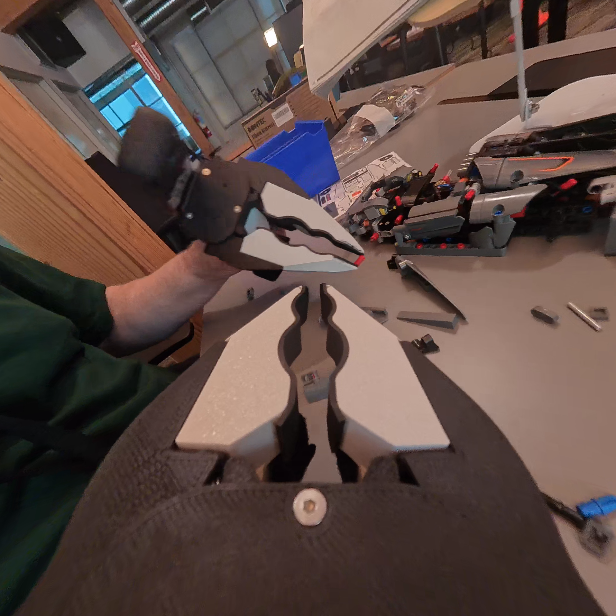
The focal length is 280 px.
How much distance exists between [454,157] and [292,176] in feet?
0.90

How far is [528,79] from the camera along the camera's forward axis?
1.459 ft

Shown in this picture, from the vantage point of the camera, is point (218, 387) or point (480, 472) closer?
point (480, 472)

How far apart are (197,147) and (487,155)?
5665 millimetres

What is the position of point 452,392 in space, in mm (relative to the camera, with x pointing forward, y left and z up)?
(75, -40, -23)

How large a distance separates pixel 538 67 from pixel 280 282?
54.8cm

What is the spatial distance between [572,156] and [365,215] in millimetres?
180

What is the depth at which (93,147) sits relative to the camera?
4094 mm

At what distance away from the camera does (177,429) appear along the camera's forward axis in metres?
0.07

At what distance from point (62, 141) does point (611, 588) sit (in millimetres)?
957

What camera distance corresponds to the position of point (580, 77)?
36.9 centimetres

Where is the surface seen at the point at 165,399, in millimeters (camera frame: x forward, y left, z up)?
(74, 38, -24)

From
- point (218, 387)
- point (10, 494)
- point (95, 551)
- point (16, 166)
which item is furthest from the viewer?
point (16, 166)

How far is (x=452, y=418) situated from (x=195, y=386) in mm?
68

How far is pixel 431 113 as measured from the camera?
0.56 m

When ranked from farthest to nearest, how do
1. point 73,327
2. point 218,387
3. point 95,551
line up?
point 73,327, point 218,387, point 95,551

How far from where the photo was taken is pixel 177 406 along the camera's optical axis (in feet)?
0.24

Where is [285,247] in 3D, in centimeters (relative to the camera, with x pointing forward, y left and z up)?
(24.1, 1.9, 5.2)

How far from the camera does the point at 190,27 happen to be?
5.13 meters

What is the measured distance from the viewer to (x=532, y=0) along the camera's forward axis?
1737mm

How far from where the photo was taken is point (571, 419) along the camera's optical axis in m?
0.14

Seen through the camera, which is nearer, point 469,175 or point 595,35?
point 469,175
